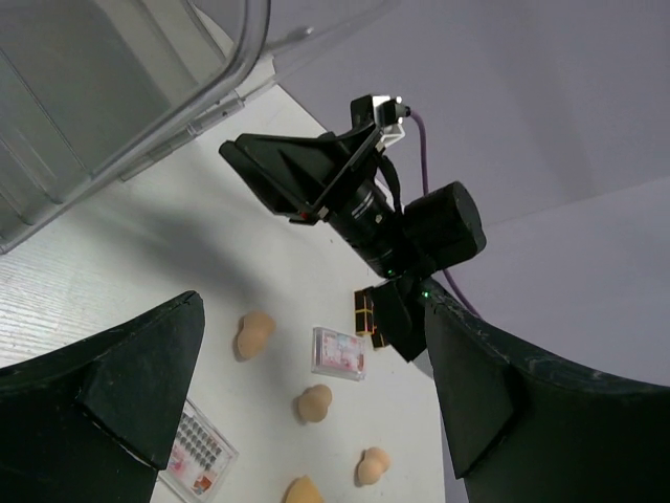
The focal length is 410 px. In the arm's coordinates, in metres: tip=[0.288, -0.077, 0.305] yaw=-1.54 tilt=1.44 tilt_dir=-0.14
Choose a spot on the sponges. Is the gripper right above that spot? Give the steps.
Sponges: pixel (252, 333)
Where the gripper would land: (10, 381)
Gap right in the image ≈ 0.209 m
Gap up in the image ≈ 0.083 m
Image right, in the arm's axes = (cos(yaw), sin(yaw)) = (cos(-1.54), sin(-1.54)) = (0.031, -1.000)
Image up, in the arm's axes = (-sin(yaw), cos(yaw)) = (1.000, 0.031)
Move = gap right × image right + gap up × image up = 0.209 × (0.031, -1.000) + 0.083 × (1.000, 0.031) = (0.089, -0.206) m
New position = tip + move = (0.288, -0.077) + (0.089, -0.206) = (0.377, -0.283) m
Length of the move = √(0.089² + (-0.206)²) = 0.224 m
Lined up (within 0.02 m)? 0.224 ≥ 0.02, so no
